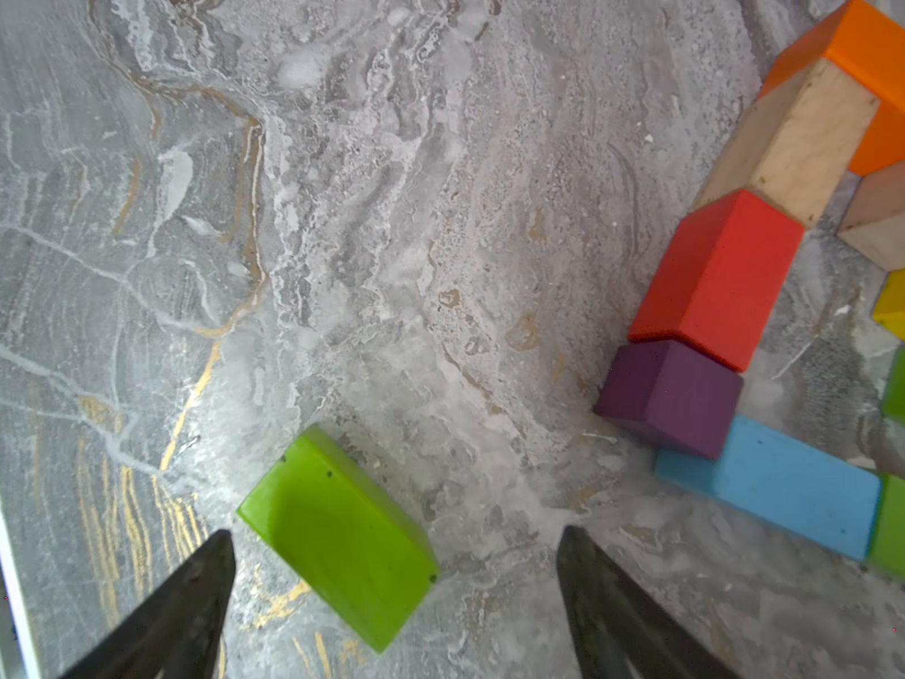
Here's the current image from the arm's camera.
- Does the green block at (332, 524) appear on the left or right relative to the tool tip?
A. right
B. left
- B.
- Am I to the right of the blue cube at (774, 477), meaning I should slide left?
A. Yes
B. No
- B.
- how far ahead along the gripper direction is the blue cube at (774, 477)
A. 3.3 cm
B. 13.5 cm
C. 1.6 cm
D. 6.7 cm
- A.
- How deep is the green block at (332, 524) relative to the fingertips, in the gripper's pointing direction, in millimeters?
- 17 mm
